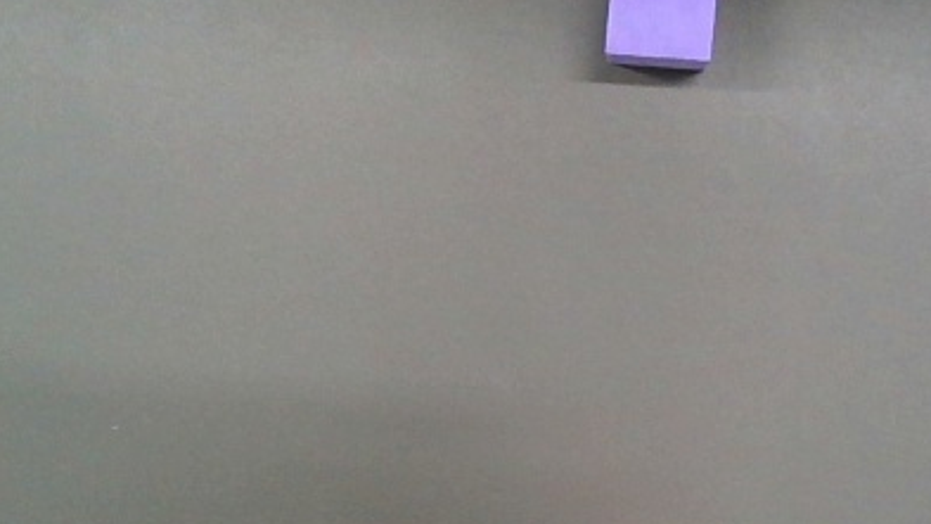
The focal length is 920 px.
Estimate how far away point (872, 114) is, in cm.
57.9
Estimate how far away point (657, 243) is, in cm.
60.3
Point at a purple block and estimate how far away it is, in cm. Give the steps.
Pixel: (662, 17)
Opposite edges: (610, 5), (714, 12)
Apparent size = sqrt((714 - 610)**2 + (12 - 5)**2) = 104 px
True size ~ 6.0 cm
Distance from the camera = focal length * true size / apparent size = 920 * 6.0 / 104 = 53.1 cm
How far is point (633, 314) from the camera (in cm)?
61.1
